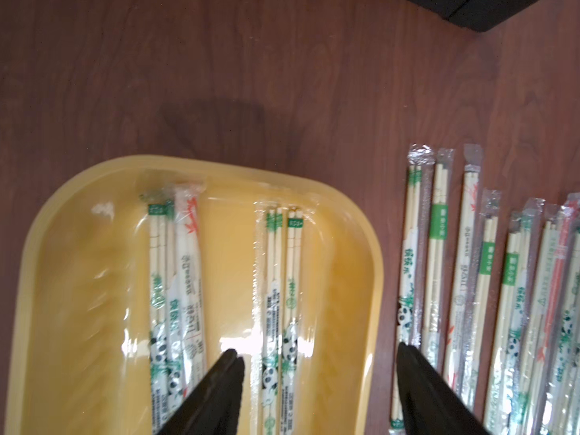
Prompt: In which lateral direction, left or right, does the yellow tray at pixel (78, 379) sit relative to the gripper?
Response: Left.

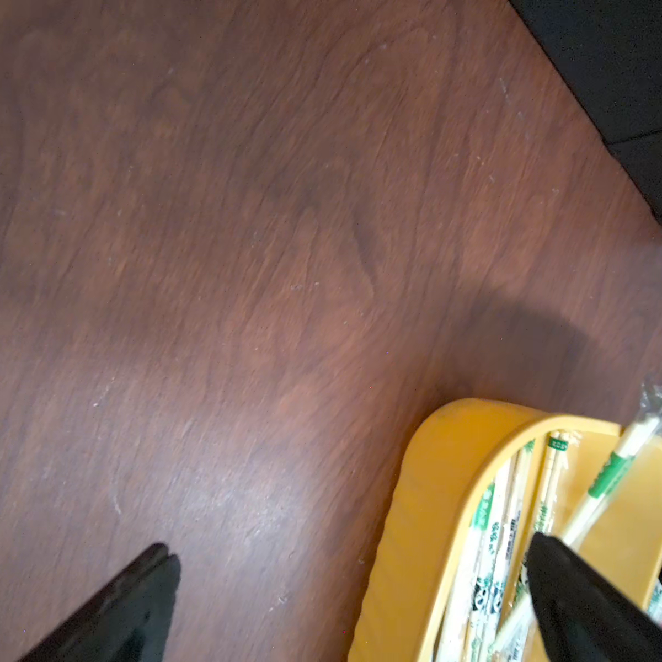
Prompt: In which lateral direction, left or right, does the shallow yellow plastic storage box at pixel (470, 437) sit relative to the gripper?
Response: Right.

